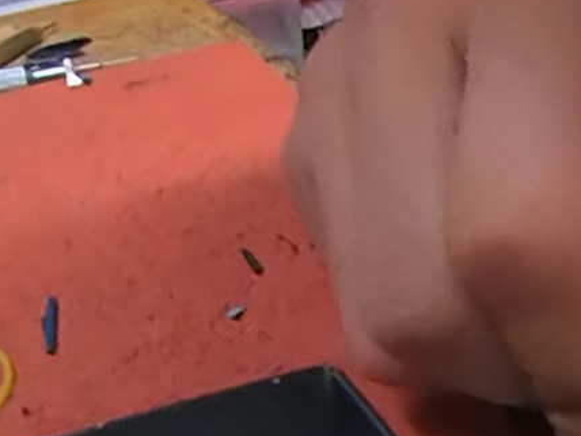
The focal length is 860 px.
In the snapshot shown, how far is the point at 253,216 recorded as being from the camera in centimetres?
21.6

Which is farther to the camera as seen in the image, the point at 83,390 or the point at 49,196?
the point at 49,196

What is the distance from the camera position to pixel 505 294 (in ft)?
0.335

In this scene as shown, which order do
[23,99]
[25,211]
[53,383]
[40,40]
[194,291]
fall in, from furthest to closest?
[40,40], [23,99], [25,211], [194,291], [53,383]

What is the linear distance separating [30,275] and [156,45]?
205mm

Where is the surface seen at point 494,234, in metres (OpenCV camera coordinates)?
(0.023, 0.002, 0.100)

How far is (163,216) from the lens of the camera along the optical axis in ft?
0.728

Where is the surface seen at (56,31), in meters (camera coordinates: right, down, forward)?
(-0.115, -0.092, 0.414)

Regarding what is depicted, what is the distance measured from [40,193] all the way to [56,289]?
57 mm

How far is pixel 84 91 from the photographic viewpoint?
0.318 meters

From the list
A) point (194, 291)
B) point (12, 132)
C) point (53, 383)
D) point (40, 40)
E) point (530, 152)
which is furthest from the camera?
point (40, 40)

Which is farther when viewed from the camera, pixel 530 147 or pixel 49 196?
pixel 49 196

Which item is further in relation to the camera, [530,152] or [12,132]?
[12,132]

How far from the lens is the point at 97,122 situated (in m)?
0.287

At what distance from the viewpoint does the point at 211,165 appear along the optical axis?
247 mm

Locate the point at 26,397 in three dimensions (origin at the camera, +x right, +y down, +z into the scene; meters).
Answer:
(-0.051, 0.034, 0.161)

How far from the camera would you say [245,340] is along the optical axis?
170mm

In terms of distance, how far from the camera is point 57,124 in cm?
29.1

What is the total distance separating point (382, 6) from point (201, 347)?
76 millimetres

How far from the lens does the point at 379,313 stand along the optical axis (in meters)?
0.115

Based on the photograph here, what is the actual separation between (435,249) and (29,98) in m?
0.248

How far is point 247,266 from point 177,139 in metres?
0.086

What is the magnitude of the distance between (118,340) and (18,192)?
0.295 feet
